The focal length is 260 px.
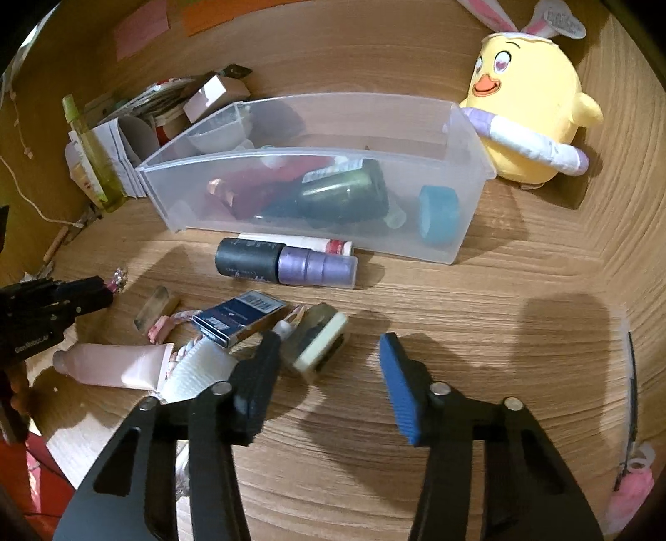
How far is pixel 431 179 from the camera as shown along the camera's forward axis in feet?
0.376

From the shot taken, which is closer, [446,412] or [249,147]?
[446,412]

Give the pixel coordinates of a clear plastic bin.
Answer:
[316, 214]

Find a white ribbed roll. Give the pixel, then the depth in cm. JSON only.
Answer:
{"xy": [200, 371], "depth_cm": 9.5}

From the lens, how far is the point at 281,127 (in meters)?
0.266

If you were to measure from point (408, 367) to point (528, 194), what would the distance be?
252 mm

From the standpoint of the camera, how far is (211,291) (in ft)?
0.551

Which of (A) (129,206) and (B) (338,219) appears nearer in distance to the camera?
(B) (338,219)

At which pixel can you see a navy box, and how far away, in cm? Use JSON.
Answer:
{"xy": [237, 316], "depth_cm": 12.7}

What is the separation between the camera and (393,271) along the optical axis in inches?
6.38

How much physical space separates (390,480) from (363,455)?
0.019 meters

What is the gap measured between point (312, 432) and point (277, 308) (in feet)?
0.230

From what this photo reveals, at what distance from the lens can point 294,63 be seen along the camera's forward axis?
10.46 inches

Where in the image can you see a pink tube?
[113, 366]

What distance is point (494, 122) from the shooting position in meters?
0.150

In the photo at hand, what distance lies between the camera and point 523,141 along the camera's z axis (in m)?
0.138

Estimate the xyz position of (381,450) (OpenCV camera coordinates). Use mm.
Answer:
(25, 80, 97)

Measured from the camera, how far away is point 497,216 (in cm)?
18.6

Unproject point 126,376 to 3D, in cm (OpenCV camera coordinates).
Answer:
(-12.7, 6.3, 11.6)

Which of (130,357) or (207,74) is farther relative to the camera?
(207,74)

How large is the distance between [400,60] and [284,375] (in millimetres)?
371
